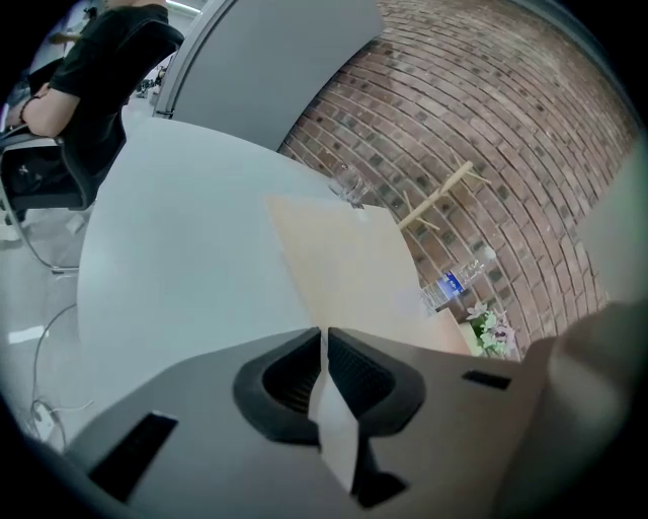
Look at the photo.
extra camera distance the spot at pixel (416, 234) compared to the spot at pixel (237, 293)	34.2 centimeters
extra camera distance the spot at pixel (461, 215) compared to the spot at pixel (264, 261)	21.8 centimeters
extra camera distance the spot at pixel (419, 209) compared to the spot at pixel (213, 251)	24.3 centimeters
